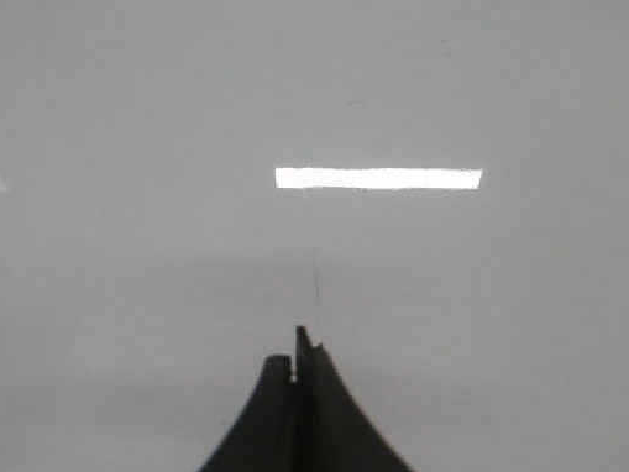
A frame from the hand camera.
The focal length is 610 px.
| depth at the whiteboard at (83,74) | 0.317m |
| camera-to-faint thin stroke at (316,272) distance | 0.316m |
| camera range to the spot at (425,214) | 0.314m |
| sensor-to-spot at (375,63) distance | 0.312m |
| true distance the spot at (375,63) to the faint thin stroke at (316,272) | 0.111m |
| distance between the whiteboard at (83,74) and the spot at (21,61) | 0.034m |
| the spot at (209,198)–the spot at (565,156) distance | 0.181m |
